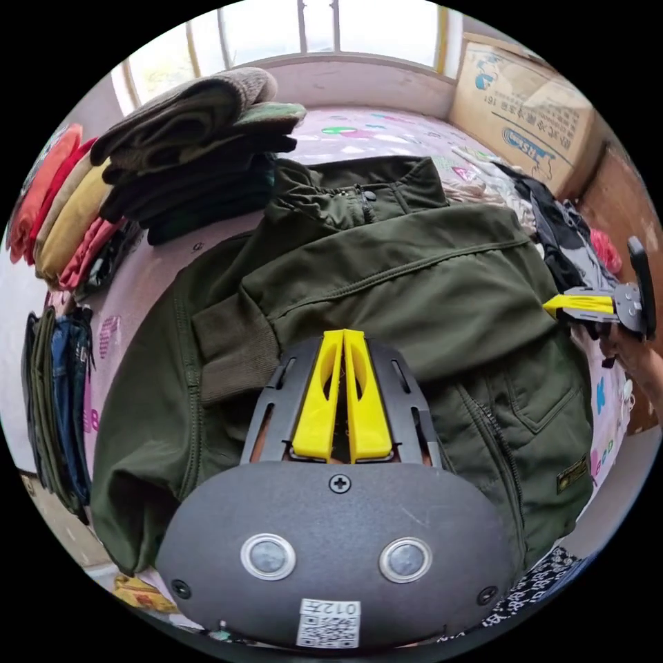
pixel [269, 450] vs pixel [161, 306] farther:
Pixel [161, 306].
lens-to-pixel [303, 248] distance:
221 mm.
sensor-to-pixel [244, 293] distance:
203 mm.
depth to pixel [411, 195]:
250 mm.
